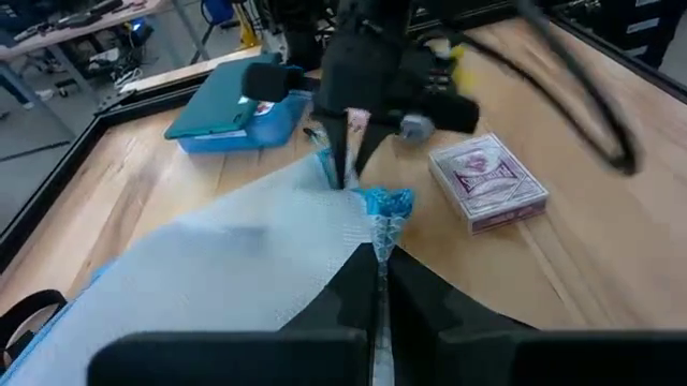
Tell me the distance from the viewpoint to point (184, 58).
~345.5 centimetres
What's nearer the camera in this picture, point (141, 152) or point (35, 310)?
Point (35, 310)
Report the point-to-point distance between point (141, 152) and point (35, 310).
~25.2 centimetres
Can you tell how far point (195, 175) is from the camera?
~43.0 centimetres
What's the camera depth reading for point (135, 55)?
~388.0 centimetres
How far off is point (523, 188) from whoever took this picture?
~27.7 centimetres
